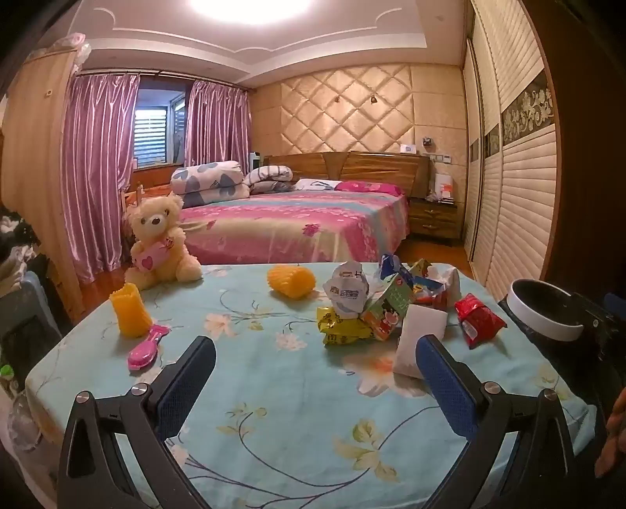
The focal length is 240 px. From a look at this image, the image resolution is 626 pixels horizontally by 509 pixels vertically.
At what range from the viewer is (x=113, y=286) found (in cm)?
148.5

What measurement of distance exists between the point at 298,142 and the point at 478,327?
309.6cm

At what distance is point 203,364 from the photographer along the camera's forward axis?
9.3 cm

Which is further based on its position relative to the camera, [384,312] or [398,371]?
[384,312]

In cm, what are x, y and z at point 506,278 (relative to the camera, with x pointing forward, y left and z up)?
(84.7, -85.5, -4.6)

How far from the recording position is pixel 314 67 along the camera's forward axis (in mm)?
2203

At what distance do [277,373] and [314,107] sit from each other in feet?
10.21

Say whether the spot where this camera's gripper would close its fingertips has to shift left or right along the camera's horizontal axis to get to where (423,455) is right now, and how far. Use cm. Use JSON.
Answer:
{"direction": "right", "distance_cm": 9.9}

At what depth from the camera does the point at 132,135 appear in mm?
1708

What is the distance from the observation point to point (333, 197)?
1.76m

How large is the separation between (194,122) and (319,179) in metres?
1.65

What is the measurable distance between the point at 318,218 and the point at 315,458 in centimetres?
94.2

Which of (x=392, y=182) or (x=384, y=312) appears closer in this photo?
(x=384, y=312)

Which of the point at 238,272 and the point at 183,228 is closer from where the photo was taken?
the point at 238,272

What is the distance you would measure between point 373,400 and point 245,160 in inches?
135.44

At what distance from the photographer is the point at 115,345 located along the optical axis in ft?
0.98

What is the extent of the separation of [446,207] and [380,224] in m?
1.26

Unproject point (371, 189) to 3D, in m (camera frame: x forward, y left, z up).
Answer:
(2.185, -0.537, 0.732)

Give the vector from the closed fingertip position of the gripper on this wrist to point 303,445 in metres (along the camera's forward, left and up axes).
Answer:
(0.054, 0.010, -0.130)

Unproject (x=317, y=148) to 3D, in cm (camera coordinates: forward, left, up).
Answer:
(278.5, -4.3, 146.3)

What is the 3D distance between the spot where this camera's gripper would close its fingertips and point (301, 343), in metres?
0.22

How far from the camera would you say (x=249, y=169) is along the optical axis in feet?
10.35

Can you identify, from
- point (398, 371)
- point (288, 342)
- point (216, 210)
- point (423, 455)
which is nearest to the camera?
point (423, 455)

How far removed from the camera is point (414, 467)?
14.8 cm

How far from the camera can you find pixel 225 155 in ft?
9.16

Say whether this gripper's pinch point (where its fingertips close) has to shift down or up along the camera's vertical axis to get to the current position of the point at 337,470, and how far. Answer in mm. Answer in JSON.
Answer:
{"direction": "down", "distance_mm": 138}

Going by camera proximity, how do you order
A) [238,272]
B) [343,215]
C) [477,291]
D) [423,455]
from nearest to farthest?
[423,455]
[477,291]
[238,272]
[343,215]
